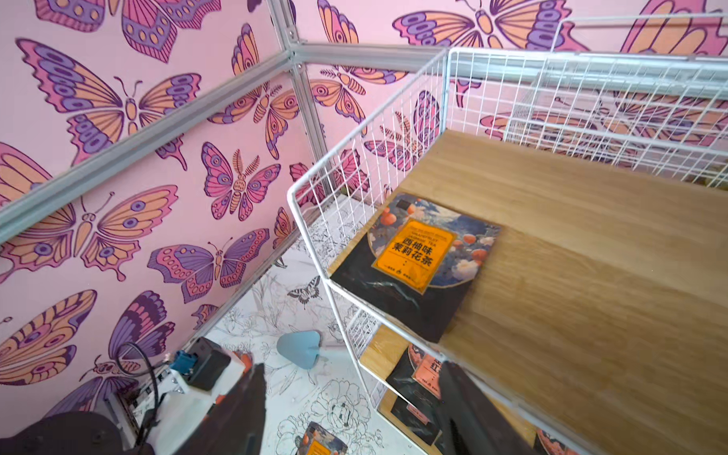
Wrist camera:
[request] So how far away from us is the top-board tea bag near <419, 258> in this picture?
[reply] 17.6 centimetres
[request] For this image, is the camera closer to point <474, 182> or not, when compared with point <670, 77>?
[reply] yes
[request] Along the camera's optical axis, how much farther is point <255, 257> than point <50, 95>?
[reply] 40.9 centimetres
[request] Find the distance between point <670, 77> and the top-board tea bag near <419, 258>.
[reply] 38.2 centimetres
